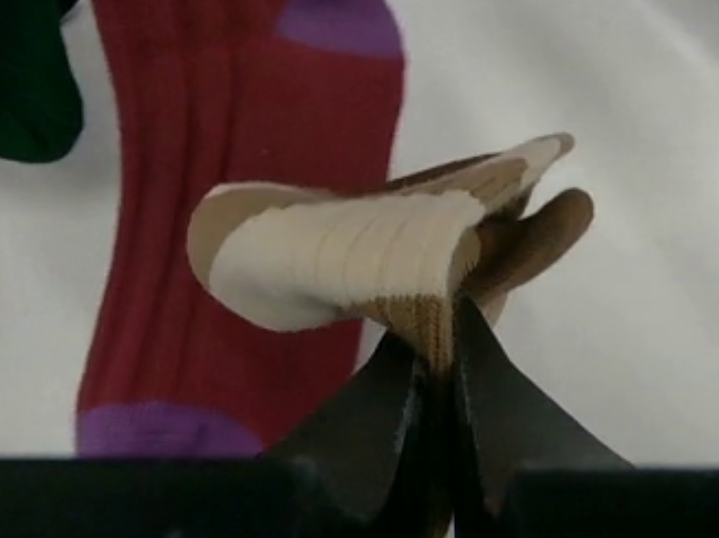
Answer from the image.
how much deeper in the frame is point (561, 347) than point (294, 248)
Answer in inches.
5.1 inches

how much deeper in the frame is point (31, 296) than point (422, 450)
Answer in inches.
7.9 inches

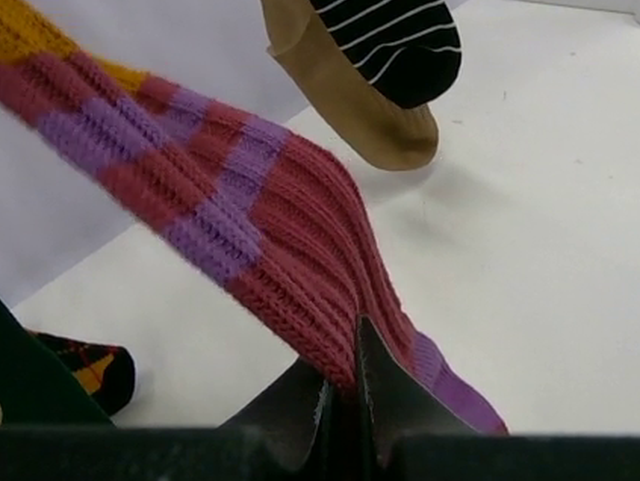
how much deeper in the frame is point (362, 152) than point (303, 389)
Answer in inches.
12.5 inches

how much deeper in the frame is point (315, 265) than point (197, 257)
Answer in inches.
0.9 inches

